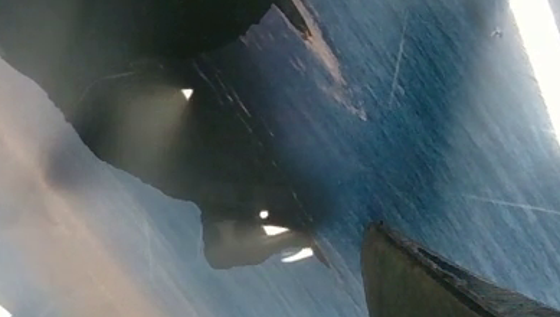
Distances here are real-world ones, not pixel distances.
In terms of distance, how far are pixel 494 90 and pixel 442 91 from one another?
0.01 m

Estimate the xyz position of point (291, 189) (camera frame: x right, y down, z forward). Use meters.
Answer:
(0.002, 0.008, 0.154)

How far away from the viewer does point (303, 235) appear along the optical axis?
0.16 metres

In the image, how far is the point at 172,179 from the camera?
6.11 inches

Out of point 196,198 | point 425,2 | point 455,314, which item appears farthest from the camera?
point 196,198

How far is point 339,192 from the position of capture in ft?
0.50

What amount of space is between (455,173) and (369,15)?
0.137ft

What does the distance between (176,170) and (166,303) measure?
40 mm

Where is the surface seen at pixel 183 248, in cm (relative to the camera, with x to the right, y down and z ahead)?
(-2.6, 2.4, 16.3)

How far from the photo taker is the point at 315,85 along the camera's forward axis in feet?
0.47

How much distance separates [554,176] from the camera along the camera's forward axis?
14.8 centimetres

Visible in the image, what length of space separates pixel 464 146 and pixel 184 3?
7.0cm

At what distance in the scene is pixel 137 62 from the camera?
0.14m

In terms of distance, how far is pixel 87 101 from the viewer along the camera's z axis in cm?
14.9

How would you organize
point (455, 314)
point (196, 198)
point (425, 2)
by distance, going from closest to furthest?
1. point (455, 314)
2. point (425, 2)
3. point (196, 198)

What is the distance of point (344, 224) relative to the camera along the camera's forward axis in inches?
6.14

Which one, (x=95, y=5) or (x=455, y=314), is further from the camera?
(x=95, y=5)

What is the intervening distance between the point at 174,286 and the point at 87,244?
2.7 centimetres

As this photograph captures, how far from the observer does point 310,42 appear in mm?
140

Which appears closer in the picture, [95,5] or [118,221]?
[95,5]

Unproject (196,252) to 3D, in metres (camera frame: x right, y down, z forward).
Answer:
(-0.022, 0.025, 0.163)

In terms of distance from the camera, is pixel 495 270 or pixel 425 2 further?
pixel 495 270
